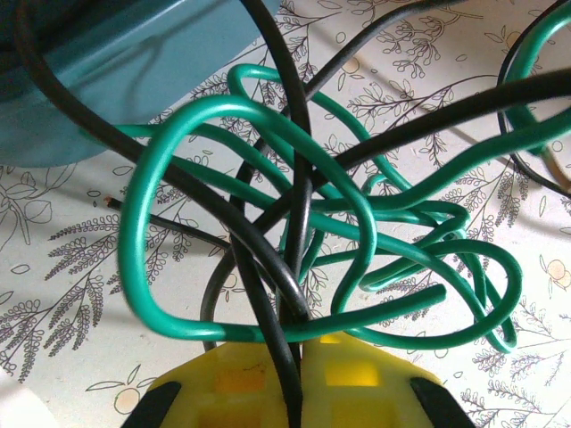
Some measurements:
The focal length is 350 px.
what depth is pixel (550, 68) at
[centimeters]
Around 17.8cm.
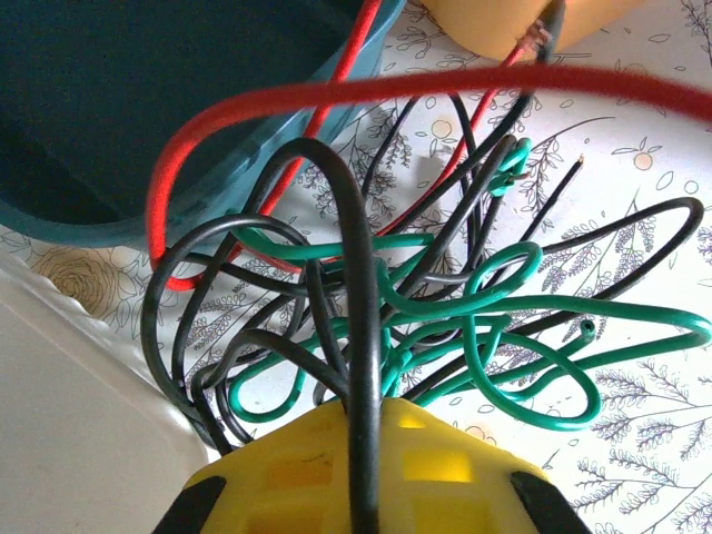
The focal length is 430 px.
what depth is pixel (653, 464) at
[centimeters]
Around 16.3cm.
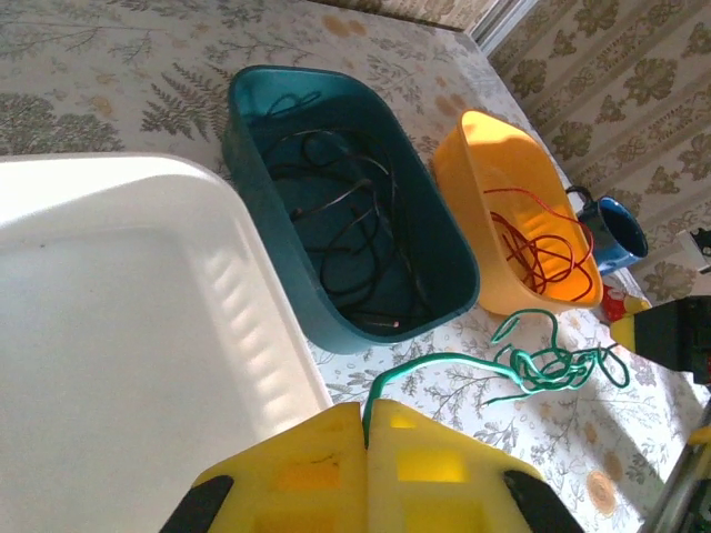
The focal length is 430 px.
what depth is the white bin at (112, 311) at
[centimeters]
Around 26.4cm.
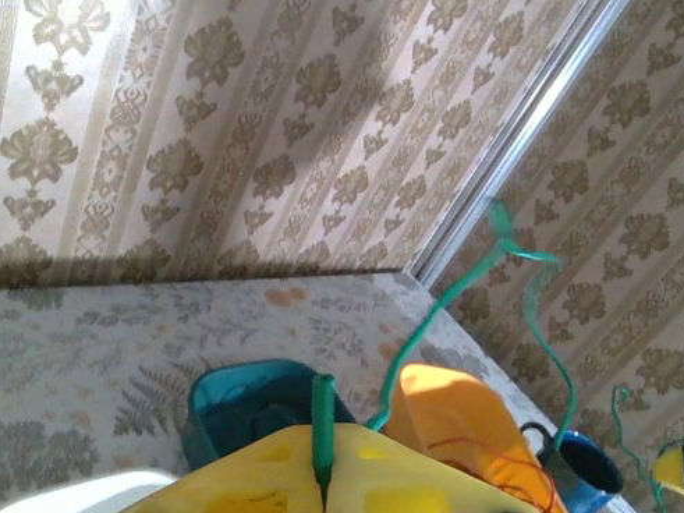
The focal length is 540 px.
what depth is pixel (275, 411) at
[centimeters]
Around 58.4cm.
